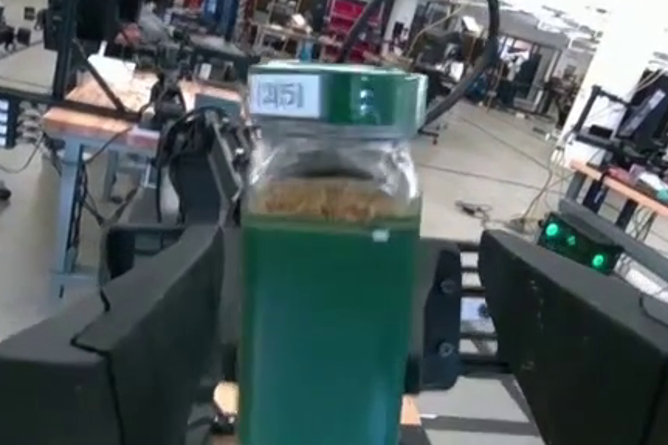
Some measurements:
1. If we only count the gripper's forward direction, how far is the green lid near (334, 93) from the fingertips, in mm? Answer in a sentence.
In the gripper's forward direction, the gap from the tips to the green lid near (334, 93) measures 6 mm.
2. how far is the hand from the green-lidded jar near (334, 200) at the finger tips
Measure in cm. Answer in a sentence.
Right now, the green-lidded jar near (334, 200) is 1.4 cm from the gripper tips.
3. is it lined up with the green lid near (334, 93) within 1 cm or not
No.
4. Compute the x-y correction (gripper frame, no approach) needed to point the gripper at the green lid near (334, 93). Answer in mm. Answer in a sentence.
The in-plane displacement from the gripper axis to the green lid near (334, 93) amounts to 5 mm left and 33 mm up.
